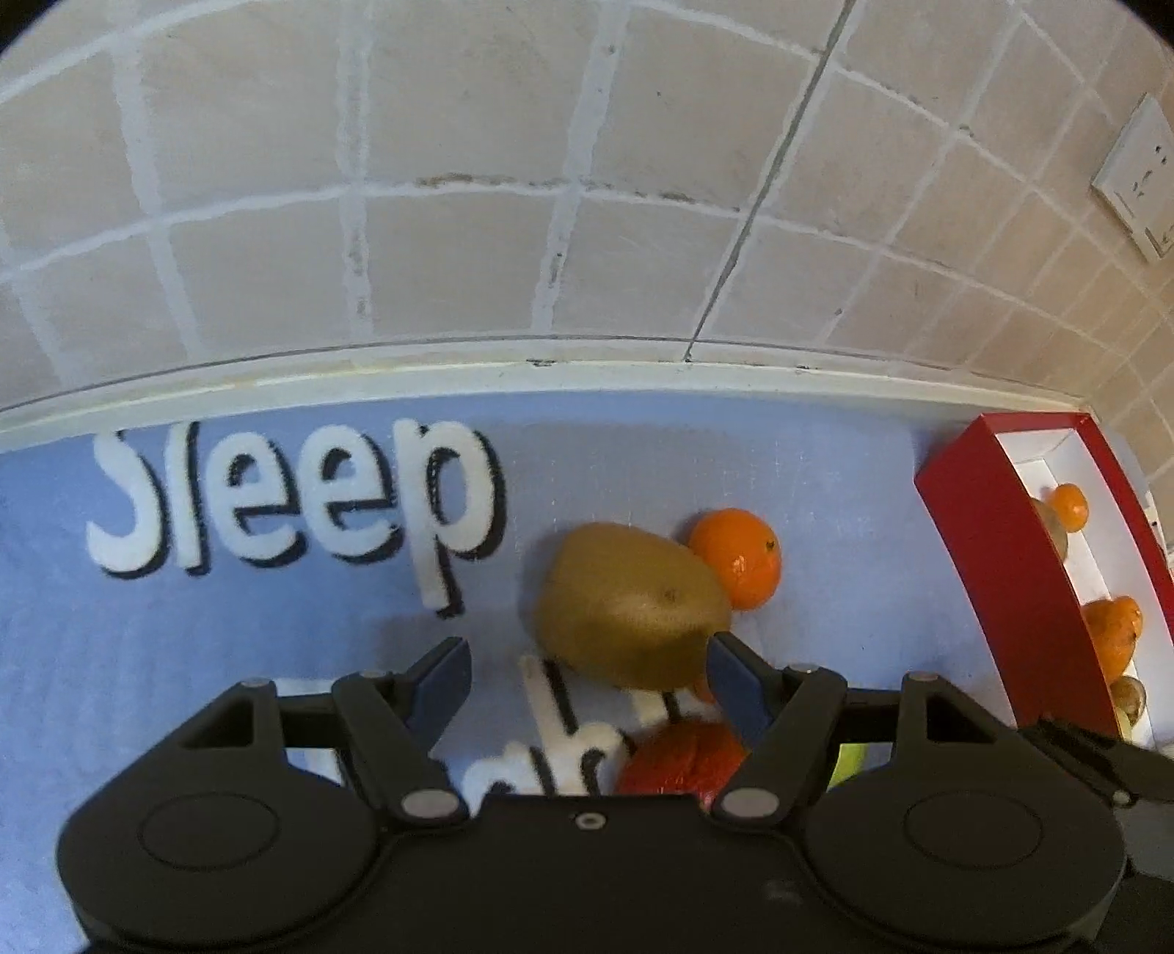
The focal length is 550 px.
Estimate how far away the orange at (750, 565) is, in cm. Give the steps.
Real size ≈ 4.1 cm
Edge pixels: (710, 511), (772, 595)
Size in pixels = √((772 - 710)² + (595 - 511)²) = 104 px
Depth = focal length · real size / size in pixels = 550 · 4.1 / 104 = 21.7 cm
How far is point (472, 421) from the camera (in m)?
0.214
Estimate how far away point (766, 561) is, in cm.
20.0
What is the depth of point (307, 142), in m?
0.122
